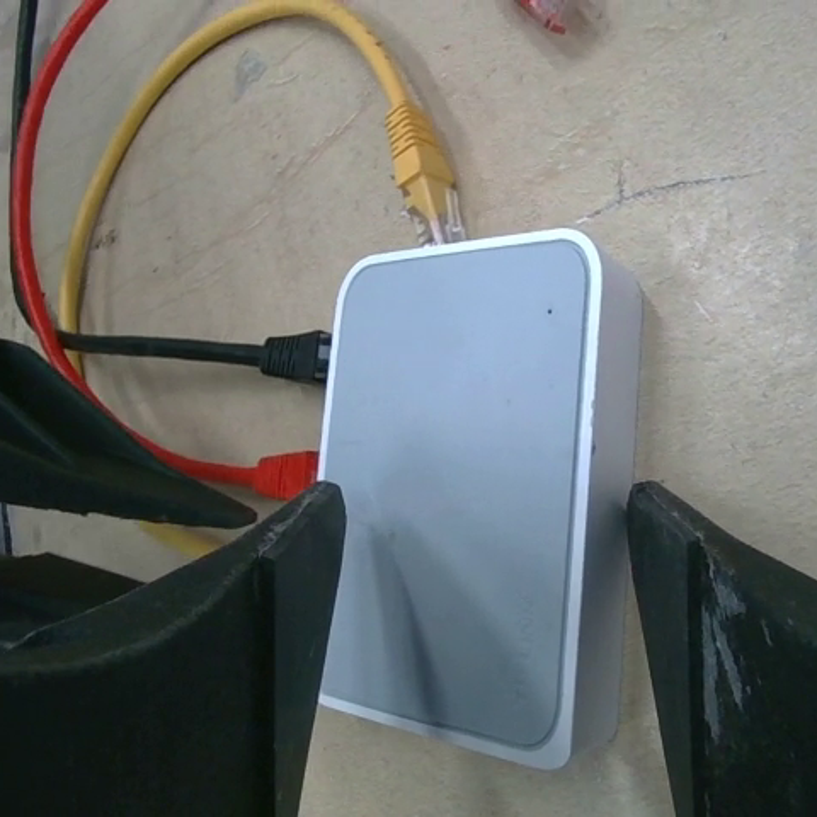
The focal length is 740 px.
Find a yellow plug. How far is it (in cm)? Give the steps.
Pixel: (422, 165)
Edges: (397, 185), (449, 163)
Apparent size = sqrt((449 - 397)^2 + (185 - 163)^2) = 56 px
Physical size: about 1.5 cm
Depth = focal length * physical size / apparent size = 740 * 1.5 / 56 = 19.8 cm
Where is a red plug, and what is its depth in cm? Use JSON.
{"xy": [286, 472], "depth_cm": 19.4}
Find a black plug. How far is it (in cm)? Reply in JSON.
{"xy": [297, 353], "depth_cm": 20.4}
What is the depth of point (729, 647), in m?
0.09
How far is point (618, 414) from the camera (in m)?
0.15
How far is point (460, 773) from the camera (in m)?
0.17
